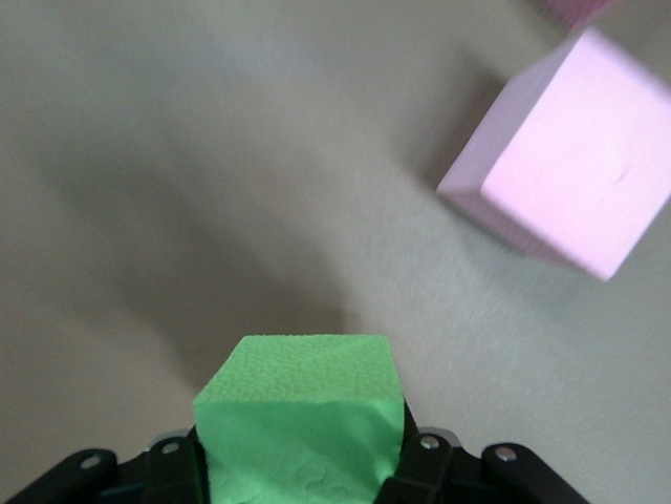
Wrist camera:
[INFO] proximity winner the pink block seen at (567, 180) vs the green block seen at (299, 403): The green block
[INFO] distance from the pink block seen at (567, 180) to the green block seen at (299, 403): 11.8 centimeters
[INFO] the surface at (135, 230) distance to camera: 19.6 centimeters
[INFO] the surface at (48, 162) camera depth: 19.2 centimeters
[INFO] the surface at (418, 145) range from camera: 19.6 centimeters
[INFO] camera-to-surface at (375, 378) distance: 12.4 centimeters
[INFO] the surface at (441, 101) distance from lens: 19.4 centimeters
[INFO] the surface at (109, 63) range from camera: 18.8 centimeters
